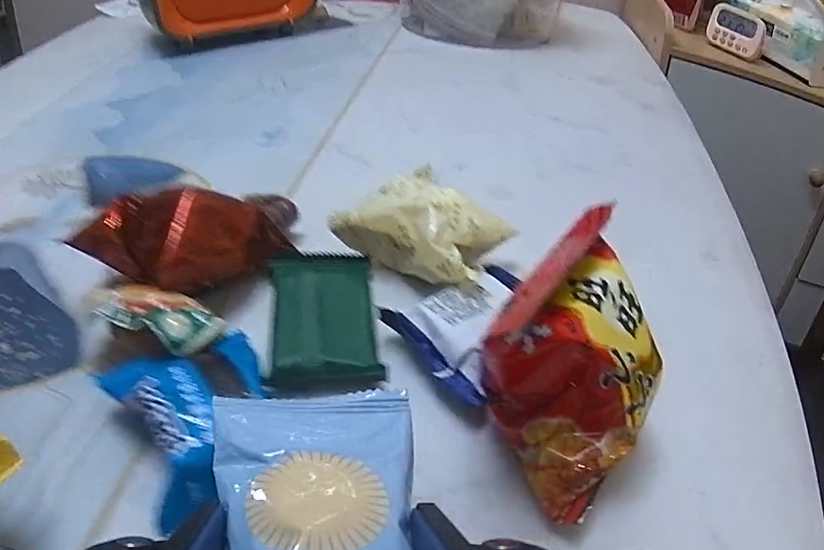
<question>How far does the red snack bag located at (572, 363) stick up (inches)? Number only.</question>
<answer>3.1</answer>
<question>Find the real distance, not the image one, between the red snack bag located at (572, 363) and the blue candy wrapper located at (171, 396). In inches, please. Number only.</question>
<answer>5.6</answer>
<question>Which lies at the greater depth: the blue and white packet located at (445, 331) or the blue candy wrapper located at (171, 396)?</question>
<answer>blue and white packet</answer>
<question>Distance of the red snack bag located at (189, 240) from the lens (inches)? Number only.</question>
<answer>10.9</answer>
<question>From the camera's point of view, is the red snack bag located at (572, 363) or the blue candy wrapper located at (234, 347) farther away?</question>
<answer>blue candy wrapper</answer>
